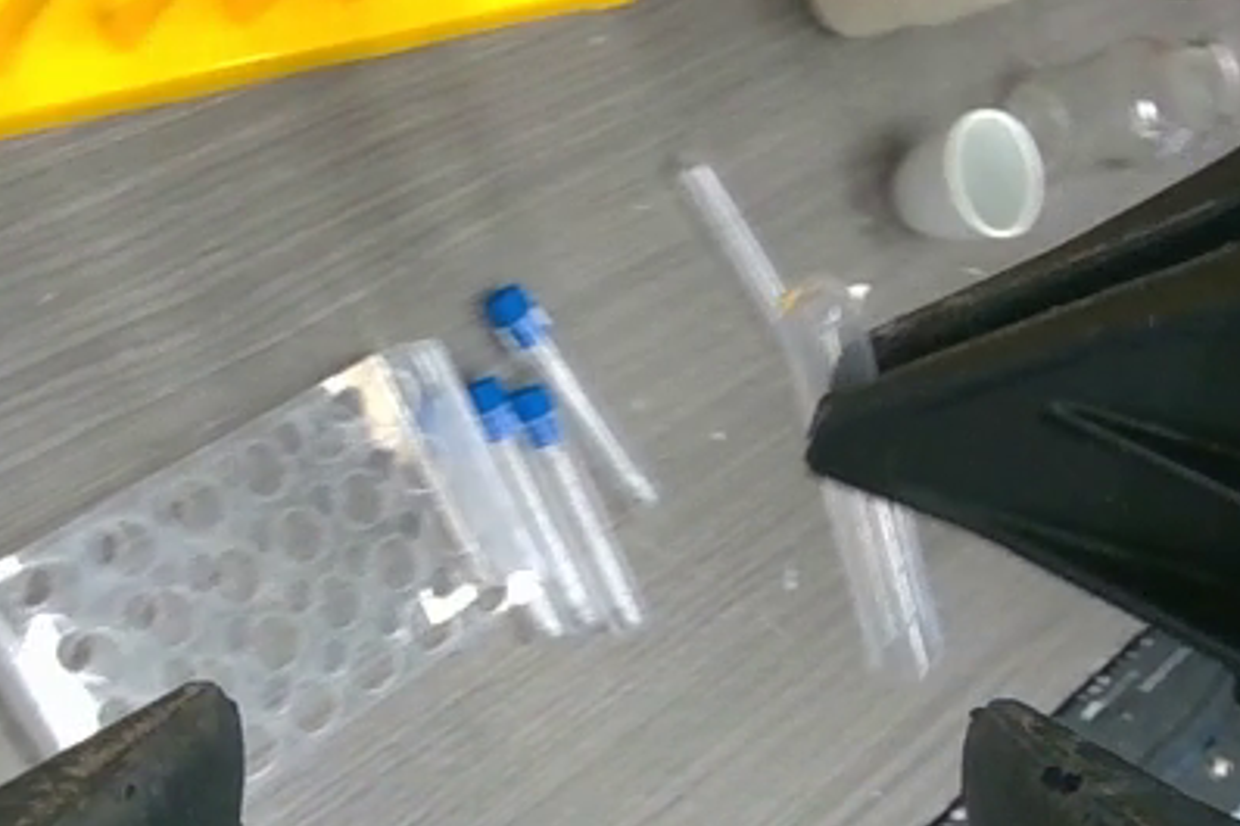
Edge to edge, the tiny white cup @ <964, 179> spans 2.0 in.
